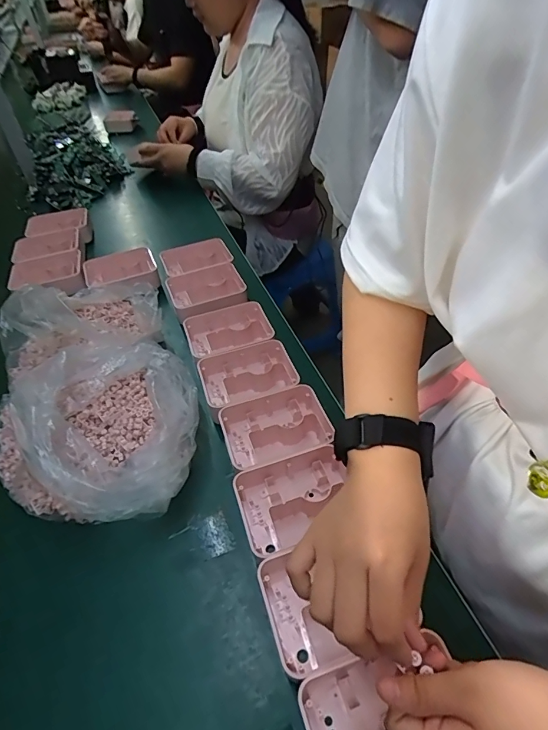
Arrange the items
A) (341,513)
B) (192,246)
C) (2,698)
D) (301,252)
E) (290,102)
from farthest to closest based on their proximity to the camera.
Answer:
1. (301,252)
2. (290,102)
3. (192,246)
4. (2,698)
5. (341,513)

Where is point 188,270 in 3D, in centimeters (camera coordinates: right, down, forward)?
(-15.8, -17.4, 76.1)

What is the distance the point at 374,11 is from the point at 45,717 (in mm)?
855

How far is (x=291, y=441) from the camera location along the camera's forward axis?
0.531m

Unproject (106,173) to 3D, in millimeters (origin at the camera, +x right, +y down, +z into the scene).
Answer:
(-463, -530, 1145)

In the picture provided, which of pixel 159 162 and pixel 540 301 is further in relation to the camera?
pixel 159 162

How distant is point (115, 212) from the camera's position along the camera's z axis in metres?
1.046

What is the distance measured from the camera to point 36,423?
1.336 feet

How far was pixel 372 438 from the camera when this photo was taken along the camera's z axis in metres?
0.295

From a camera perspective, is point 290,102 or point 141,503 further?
point 290,102

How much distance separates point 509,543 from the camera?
1.045ft

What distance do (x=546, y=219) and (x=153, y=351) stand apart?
47.5cm

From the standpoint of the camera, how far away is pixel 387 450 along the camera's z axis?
291 mm

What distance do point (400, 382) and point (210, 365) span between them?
0.347m

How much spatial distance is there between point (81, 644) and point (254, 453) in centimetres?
25.9

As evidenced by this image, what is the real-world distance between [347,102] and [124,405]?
67.6cm

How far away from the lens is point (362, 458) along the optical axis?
11.79 inches

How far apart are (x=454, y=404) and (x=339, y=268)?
75.6 centimetres

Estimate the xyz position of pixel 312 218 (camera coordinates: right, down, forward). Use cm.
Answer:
(11.4, -43.1, 121.7)

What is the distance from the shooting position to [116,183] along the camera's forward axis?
115.5cm

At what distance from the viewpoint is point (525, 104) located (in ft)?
0.643

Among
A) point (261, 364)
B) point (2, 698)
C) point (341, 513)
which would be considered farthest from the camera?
point (261, 364)

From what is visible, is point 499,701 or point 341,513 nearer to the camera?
point 499,701
